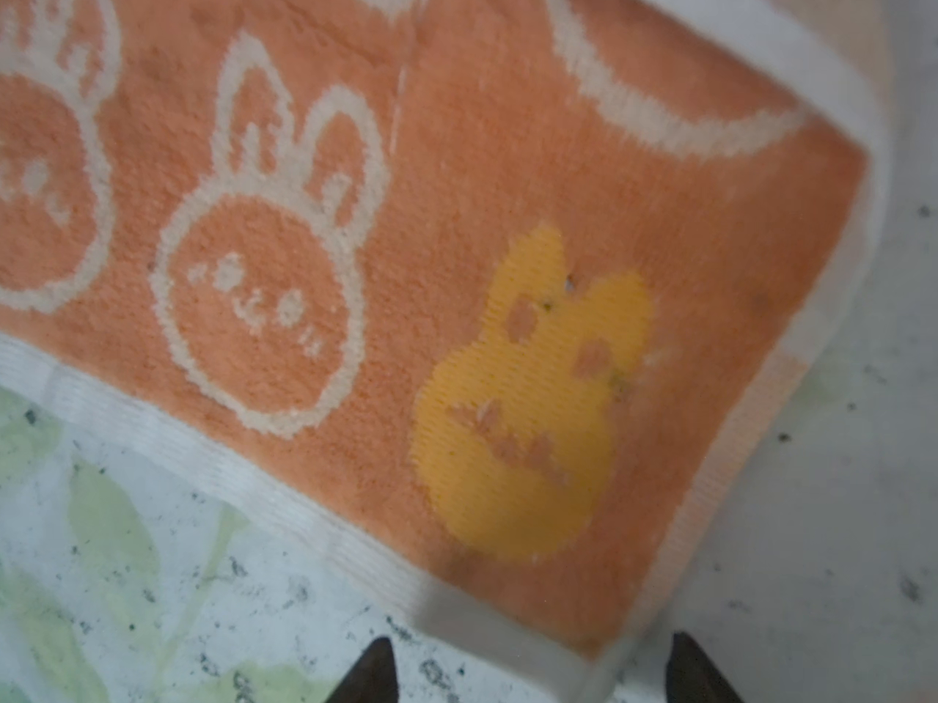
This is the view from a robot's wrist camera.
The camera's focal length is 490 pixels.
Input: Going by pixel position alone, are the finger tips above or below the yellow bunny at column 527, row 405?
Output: below
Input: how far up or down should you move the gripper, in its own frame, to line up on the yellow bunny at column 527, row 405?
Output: up: 0.042m
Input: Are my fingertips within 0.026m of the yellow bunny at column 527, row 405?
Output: no
